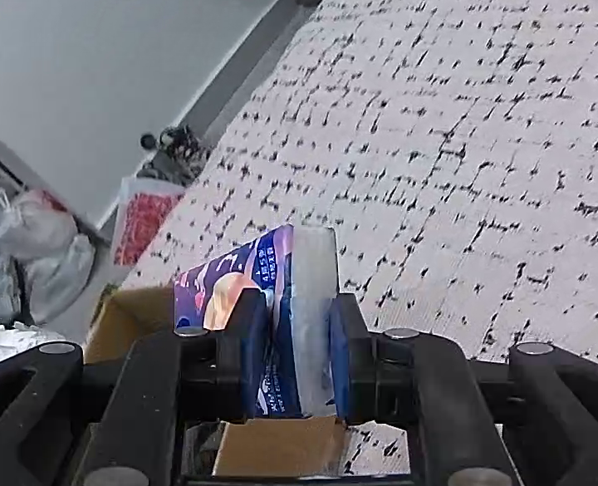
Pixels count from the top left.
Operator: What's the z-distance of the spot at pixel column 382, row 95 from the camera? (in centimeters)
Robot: Around 51.9 centimeters.
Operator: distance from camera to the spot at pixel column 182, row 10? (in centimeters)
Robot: Estimated at 155.1 centimeters.
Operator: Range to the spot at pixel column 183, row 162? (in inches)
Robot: 56.5 inches from the camera.
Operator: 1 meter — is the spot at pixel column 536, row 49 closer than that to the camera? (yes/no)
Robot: Yes.
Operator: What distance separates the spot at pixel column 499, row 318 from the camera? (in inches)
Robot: Close to 13.2 inches.
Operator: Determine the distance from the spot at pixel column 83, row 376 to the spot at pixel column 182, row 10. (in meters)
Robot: Roughly 1.615 meters in a straight line.
